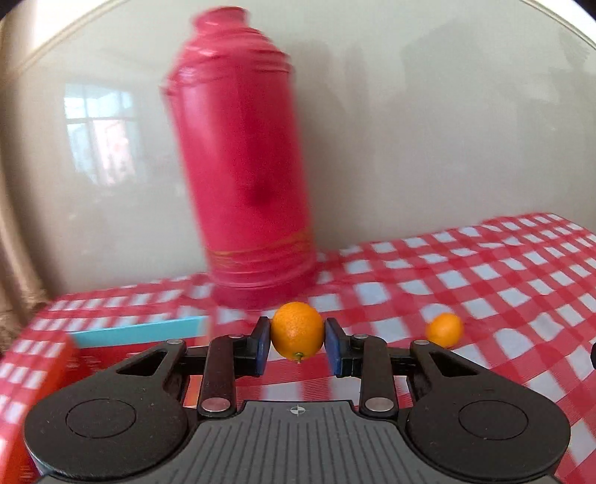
<question>Find the depth of the red checked tablecloth located at x=502, y=297.</question>
<answer>The camera is 25.1cm from the red checked tablecloth located at x=502, y=297.</answer>
<question>Range to the point at x=416, y=144?</question>
<answer>Depth: 39.1cm.</answer>
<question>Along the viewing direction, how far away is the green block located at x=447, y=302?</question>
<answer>I can't answer that: there isn't a green block in the photo.</answer>
